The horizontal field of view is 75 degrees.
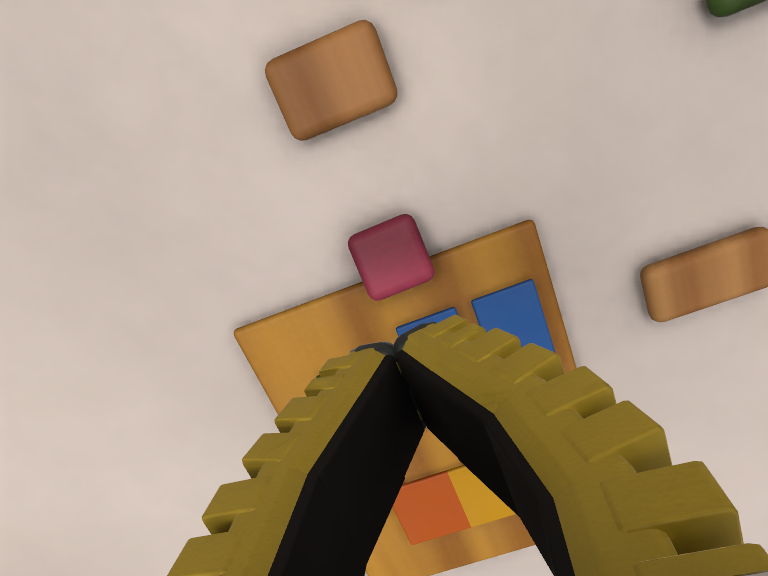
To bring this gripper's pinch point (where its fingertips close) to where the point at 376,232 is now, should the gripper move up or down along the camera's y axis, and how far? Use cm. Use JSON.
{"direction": "up", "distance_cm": 5.2}

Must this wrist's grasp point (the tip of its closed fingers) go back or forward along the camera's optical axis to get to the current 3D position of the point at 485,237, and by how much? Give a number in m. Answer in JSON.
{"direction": "forward", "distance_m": 0.100}

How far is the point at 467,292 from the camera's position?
246 millimetres

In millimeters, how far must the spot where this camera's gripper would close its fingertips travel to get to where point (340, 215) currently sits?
120

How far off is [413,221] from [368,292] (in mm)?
39

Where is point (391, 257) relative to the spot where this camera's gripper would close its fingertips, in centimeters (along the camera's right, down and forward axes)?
(-0.4, -4.0, 9.3)

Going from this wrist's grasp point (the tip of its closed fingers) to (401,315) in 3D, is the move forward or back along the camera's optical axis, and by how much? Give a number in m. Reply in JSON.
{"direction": "forward", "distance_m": 0.112}

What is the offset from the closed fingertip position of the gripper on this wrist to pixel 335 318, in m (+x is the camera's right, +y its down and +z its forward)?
(-0.032, -0.011, 0.112)

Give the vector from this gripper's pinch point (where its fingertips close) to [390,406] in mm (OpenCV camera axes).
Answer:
(-6, 3, -15)

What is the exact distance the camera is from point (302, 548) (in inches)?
3.31

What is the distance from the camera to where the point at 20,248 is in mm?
242

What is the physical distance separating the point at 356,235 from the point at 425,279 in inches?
1.51

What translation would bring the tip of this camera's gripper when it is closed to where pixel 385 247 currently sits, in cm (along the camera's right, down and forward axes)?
(-0.6, -4.5, 9.2)

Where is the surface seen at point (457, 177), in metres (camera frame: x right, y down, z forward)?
(0.034, -0.051, 0.232)

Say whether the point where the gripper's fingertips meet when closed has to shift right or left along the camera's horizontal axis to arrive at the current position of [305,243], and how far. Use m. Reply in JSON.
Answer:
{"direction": "left", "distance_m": 0.045}

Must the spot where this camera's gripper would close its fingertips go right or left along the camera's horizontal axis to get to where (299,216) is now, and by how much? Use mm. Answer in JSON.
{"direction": "left", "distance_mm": 48}

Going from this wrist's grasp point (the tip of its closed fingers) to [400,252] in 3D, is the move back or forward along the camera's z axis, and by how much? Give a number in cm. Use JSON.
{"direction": "forward", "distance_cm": 9.2}

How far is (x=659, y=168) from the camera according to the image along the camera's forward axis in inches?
9.10

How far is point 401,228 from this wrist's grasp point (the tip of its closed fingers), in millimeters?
105

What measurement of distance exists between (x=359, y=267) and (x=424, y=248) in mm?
32
